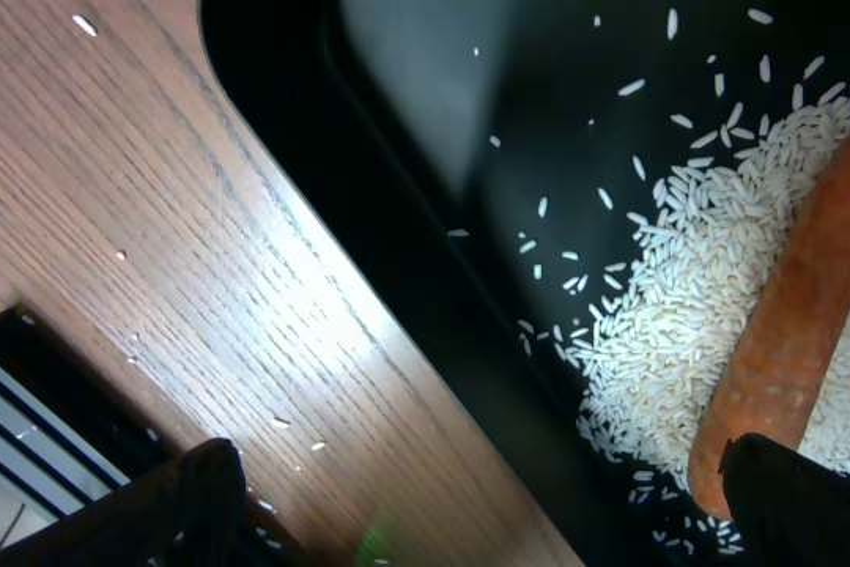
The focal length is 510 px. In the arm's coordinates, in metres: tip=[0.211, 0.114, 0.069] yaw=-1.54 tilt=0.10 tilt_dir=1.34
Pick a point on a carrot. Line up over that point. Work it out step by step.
Carrot: pixel (770, 380)
Where the gripper would land: (500, 288)
Offset right in the image ≈ 0.079 m
Offset up in the image ≈ -0.013 m
Image right, in the arm's axes = (cos(yaw), sin(yaw)) = (cos(-1.54), sin(-1.54)) = (0.031, -1.000)
Image up, in the arm's axes = (-sin(yaw), cos(yaw)) = (1.000, 0.031)
Move = offset right × image right + offset up × image up = 0.079 × (0.031, -1.000) + (-0.013) × (1.000, 0.031) = (-0.011, -0.079) m
Target = tip + move = (0.211, 0.114) + (-0.011, -0.079) = (0.200, 0.035) m
Distance to move = √((-0.011)² + (-0.079)²) = 0.080 m
Lined up before the move (within 0.02 m)? 0.080 ≥ 0.02, so no
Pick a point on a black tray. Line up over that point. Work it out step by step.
Black tray: pixel (372, 101)
Where the gripper would land: (500, 288)
Offset right in the image ≈ -0.038 m
Offset up in the image ≈ 0.057 m
Image right, in the arm's axes = (cos(yaw), sin(yaw)) = (cos(-1.54), sin(-1.54)) = (0.031, -1.000)
Image up, in the arm's axes = (-sin(yaw), cos(yaw)) = (1.000, 0.031)
Move = offset right × image right + offset up × image up = -0.038 × (0.031, -1.000) + 0.057 × (1.000, 0.031) = (0.056, 0.040) m
Target = tip + move = (0.211, 0.114) + (0.056, 0.040) = (0.267, 0.154) m
Distance to move = √(0.056² + 0.040²) = 0.069 m
Lined up before the move (within 0.02 m)? 0.069 ≥ 0.02, so no
